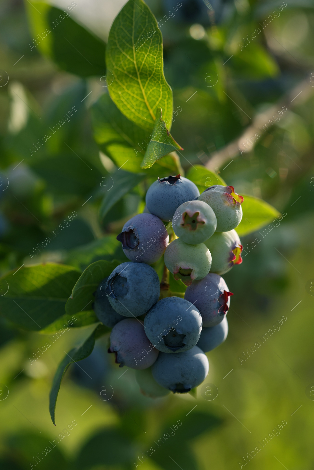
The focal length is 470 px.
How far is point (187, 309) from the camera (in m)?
0.120
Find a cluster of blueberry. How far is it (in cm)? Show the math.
Location: (189, 261)
Edge pixels: (148, 395), (195, 186)
Size in pixels = √((195 - 148)² + (395 - 186)²) = 214 px
Actual size ≈ 5.8 cm
Depth = focal length × actual size / size in pixels = 470 × 5.8 / 214 = 12.7 cm
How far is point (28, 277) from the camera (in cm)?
14.3
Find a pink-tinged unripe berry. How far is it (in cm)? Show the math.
Location: (210, 298)
Edge pixels: (204, 277), (216, 324)
Size in pixels = √((216 - 204)² + (324 - 277)²) = 49 px
Actual size ≈ 1.3 cm
Depth = focal length × actual size / size in pixels = 470 × 1.3 / 49 = 12.5 cm
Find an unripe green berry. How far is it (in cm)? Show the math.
Location: (224, 206)
Edge pixels: (214, 185), (235, 228)
Size in pixels = √((235 - 214)² + (228 - 185)²) = 48 px
Actual size ≈ 1.3 cm
Depth = focal length × actual size / size in pixels = 470 × 1.3 / 48 = 12.7 cm
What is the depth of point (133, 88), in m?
0.139
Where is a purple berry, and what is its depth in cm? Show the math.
Location: (181, 370)
Edge pixels: (153, 376), (208, 364)
Size in pixels = √((208 - 153)² + (376 - 364)²) = 56 px
Actual size ≈ 1.5 cm
Depth = focal length × actual size / size in pixels = 470 × 1.5 / 56 = 12.6 cm
